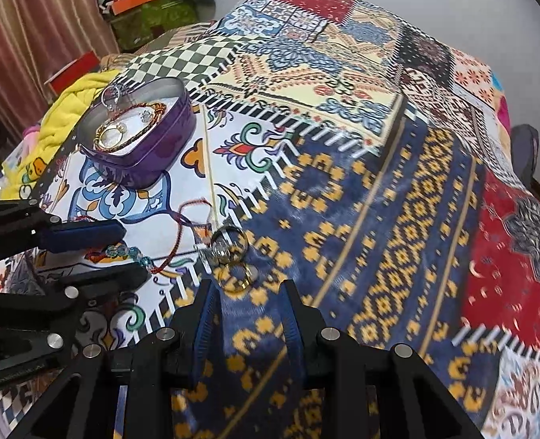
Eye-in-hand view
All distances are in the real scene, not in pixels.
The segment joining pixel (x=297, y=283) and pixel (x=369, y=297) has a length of 1.7 inches.
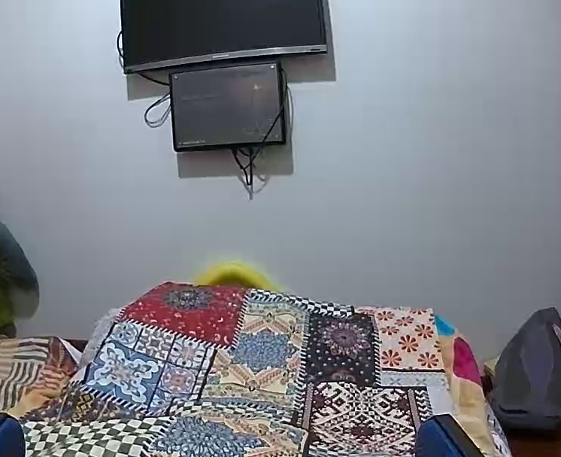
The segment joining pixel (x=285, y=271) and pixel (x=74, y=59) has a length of 46.1 inches.
